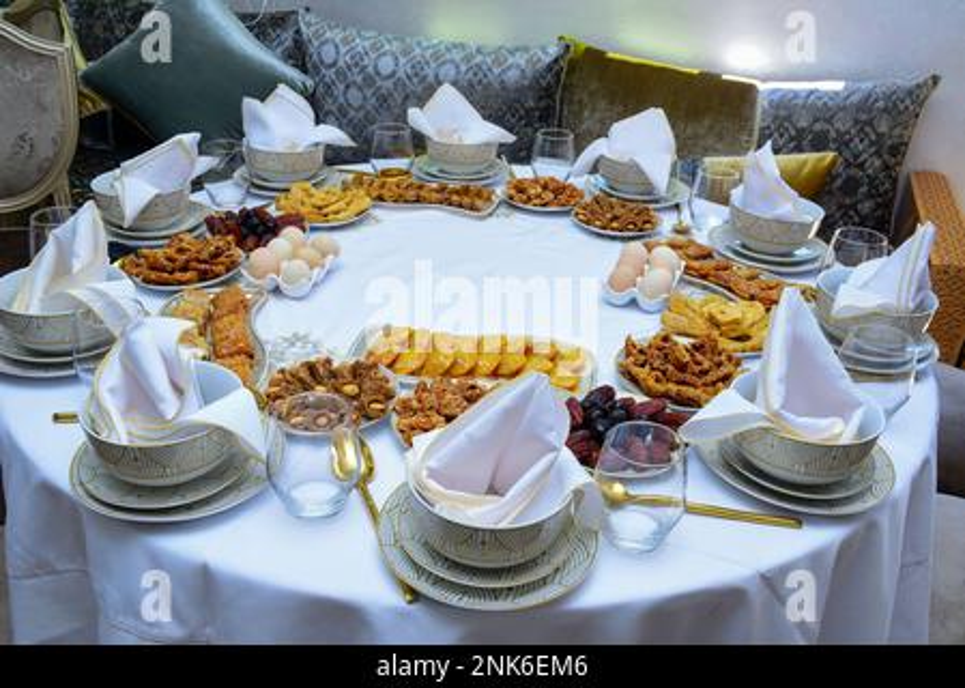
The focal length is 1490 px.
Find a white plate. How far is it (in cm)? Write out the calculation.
Position in the image: (473, 592)
Endpoints: (385, 555), (577, 585)
Apparent span = sqrt((577 - 385)^2 + (585 - 555)^2) = 194 px
Actual span: about 21.8 cm
Distance = focal length * actual span / apparent span = 1490 * 21.8 / 194 = 167.4 cm
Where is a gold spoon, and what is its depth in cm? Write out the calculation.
Position in the image: (695, 508)
Endpoints: (600, 489), (802, 525)
Apparent span = sqrt((802 - 600)^2 + (525 - 489)^2) = 205 px
Actual span: about 24.0 cm
Distance = focal length * actual span / apparent span = 1490 * 24.0 / 205 = 174.4 cm
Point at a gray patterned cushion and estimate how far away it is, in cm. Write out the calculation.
Position in the image: (418, 72)
Endpoints: (308, 72), (559, 89)
Apparent span = sqrt((559 - 308)^2 + (89 - 72)^2) = 252 px
Actual span: about 63.2 cm
Distance = focal length * actual span / apparent span = 1490 * 63.2 / 252 = 373.7 cm
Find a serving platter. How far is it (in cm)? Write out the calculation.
Position in the image: (415, 379)
Endpoints: (349, 347), (596, 377)
Apparent span = sqrt((596 - 349)^2 + (377 - 347)^2) = 249 px
Actual span: about 35.6 cm
Distance = focal length * actual span / apparent span = 1490 * 35.6 / 249 = 213.0 cm
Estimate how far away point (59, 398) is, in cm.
196.8
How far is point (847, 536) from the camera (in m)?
1.790
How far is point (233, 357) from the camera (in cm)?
205.4
